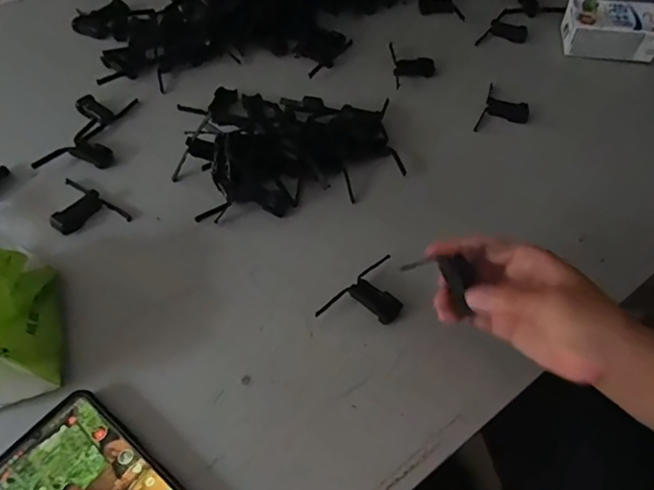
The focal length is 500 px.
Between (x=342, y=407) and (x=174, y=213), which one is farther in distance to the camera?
(x=174, y=213)

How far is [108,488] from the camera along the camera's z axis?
1.097ft

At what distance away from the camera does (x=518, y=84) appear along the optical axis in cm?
57.9

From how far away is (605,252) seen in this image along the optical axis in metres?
0.450

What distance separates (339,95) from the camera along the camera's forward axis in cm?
57.1

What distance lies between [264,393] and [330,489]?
0.085 metres

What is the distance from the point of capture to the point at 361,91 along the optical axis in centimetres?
57.6

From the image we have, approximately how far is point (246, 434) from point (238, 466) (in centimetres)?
2.3

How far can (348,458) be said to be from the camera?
35.3cm

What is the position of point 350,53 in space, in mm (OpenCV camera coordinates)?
(30, -238, 623)

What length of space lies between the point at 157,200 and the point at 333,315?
0.698 feet

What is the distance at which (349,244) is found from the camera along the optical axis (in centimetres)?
46.6

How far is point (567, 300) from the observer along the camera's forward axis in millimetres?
299

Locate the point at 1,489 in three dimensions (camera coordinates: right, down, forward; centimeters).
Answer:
(-21.1, 16.0, 33.5)

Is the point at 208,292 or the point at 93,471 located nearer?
the point at 93,471

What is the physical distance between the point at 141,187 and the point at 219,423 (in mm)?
254

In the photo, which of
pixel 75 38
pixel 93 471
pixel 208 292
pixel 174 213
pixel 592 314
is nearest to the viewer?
pixel 592 314

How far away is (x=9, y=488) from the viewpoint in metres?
0.336

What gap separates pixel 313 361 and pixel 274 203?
16.0 centimetres

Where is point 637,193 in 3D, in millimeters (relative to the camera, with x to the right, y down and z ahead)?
(339, -56, 525)

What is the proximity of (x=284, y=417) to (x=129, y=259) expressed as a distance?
20.2 cm

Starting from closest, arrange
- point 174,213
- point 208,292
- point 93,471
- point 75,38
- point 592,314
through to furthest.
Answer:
1. point 592,314
2. point 93,471
3. point 208,292
4. point 174,213
5. point 75,38

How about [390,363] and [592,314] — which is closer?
[592,314]
